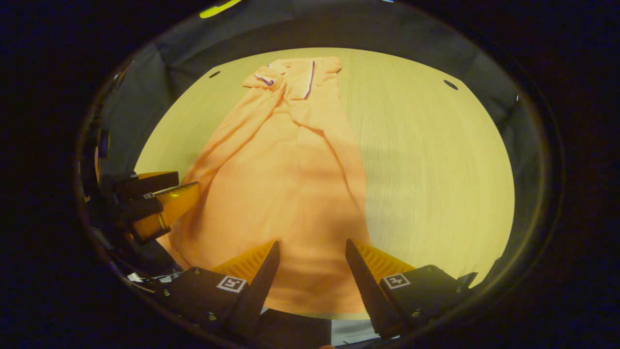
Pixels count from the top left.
> What's the depth of point (328, 292) in this frame? Reply in plain English.
About 12.4 centimeters.
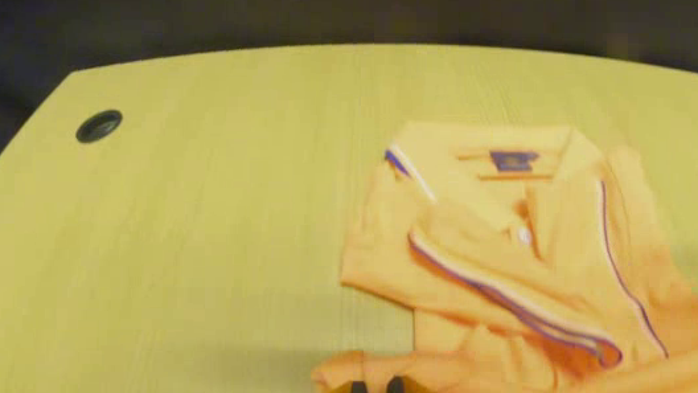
> What's the depth of point (57, 199) in this frame? Reply in plain English.
About 33.7 centimeters.
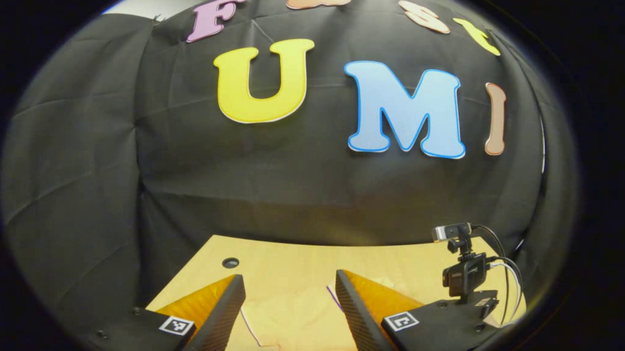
> What's the depth of point (149, 278) in this frame? Reply in plain English.
About 60.9 centimeters.
